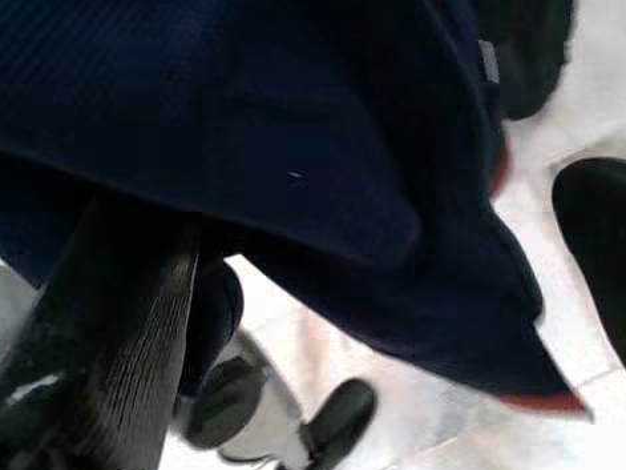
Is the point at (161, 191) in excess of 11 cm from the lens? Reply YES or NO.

NO

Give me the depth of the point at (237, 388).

42.3 cm

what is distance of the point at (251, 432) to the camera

47.0 cm

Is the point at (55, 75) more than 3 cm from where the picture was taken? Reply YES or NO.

YES

